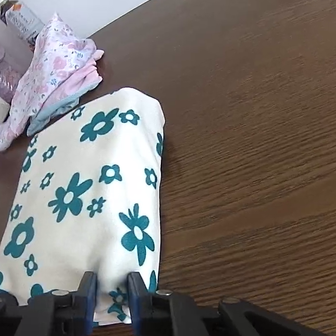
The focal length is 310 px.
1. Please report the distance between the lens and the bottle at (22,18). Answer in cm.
roughly 55.5 cm
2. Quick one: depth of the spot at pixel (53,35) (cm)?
roughly 46.1 cm
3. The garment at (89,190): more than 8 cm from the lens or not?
yep
